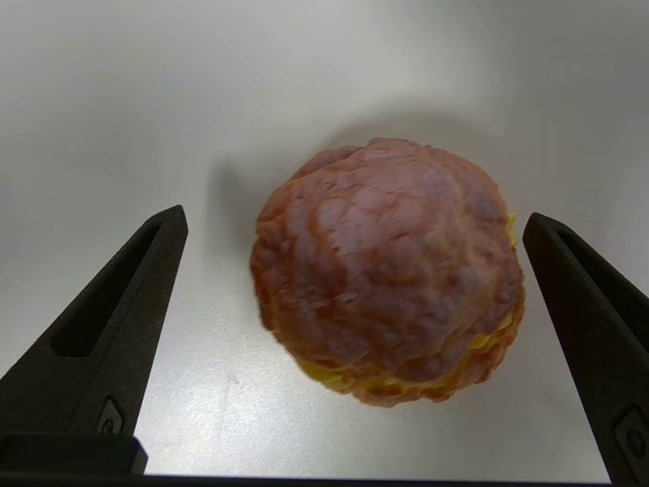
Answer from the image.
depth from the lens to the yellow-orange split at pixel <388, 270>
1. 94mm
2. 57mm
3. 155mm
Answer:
1
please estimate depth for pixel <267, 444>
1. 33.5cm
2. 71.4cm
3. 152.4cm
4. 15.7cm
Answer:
4
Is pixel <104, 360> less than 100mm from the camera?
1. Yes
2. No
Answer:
1
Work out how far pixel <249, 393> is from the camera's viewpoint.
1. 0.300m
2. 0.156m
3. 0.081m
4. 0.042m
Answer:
2
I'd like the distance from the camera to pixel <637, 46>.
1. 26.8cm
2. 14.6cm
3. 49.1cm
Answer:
2
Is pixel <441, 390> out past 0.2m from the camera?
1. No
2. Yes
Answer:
1
